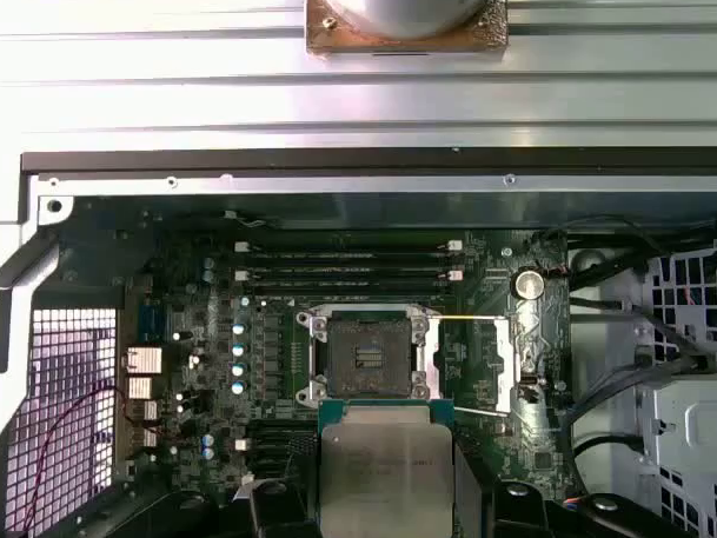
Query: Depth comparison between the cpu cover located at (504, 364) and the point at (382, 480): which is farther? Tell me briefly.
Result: My answer is the cpu cover located at (504, 364).
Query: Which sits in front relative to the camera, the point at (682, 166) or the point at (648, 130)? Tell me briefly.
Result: Should be the point at (682, 166).
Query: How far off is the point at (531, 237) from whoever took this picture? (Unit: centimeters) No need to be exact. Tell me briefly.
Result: It's about 34 cm away.
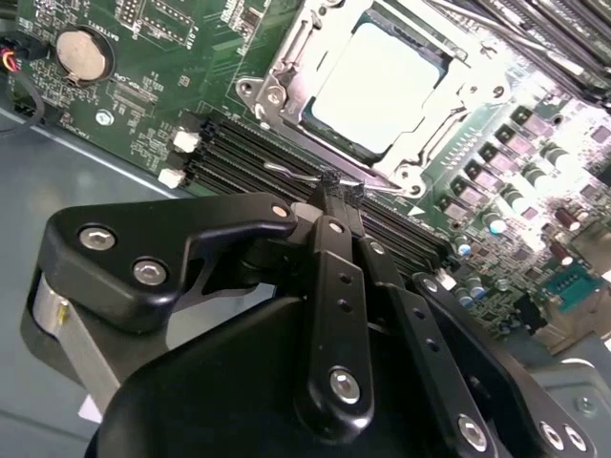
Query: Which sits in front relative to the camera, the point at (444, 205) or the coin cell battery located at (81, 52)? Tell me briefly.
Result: Should be the coin cell battery located at (81, 52).
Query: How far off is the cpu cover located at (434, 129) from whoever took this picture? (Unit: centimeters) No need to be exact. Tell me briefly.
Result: It's about 17 cm away.
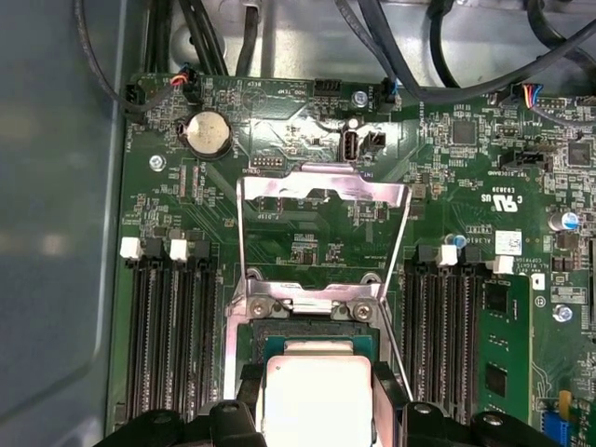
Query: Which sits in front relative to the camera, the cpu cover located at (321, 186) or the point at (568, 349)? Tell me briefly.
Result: Should be the cpu cover located at (321, 186).
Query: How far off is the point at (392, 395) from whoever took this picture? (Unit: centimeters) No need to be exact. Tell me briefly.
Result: It's about 12 cm away.
